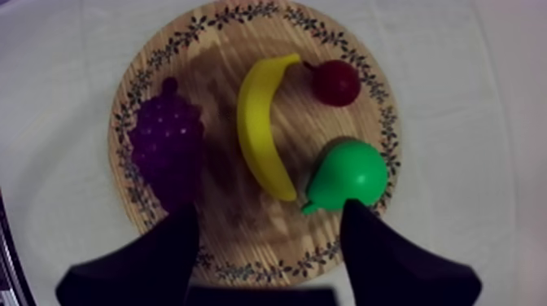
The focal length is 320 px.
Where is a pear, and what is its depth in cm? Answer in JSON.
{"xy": [350, 175], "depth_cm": 27.6}
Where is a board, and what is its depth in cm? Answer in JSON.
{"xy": [220, 72], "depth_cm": 30.6}
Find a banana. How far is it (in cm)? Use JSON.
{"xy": [261, 122], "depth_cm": 28.0}
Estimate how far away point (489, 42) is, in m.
0.391
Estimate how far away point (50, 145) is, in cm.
26.4
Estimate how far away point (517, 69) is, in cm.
40.7
